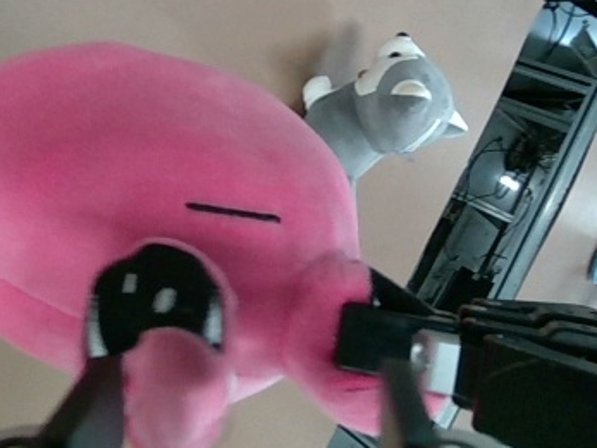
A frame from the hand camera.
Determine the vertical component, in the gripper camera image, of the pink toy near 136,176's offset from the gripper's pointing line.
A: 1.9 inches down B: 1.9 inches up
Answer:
B: 1.9 inches up
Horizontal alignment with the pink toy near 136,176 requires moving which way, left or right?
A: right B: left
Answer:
B: left
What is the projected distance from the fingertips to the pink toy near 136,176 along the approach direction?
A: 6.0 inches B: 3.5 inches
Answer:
B: 3.5 inches
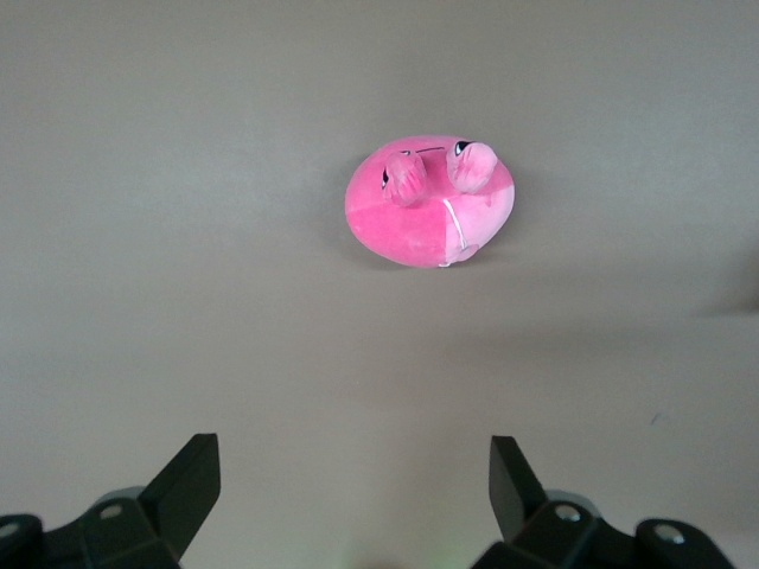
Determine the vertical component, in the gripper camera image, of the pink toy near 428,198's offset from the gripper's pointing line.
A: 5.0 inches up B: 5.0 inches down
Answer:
A: 5.0 inches up
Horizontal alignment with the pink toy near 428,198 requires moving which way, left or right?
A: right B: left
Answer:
A: right
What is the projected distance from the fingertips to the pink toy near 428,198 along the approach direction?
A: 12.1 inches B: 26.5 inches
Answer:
A: 12.1 inches
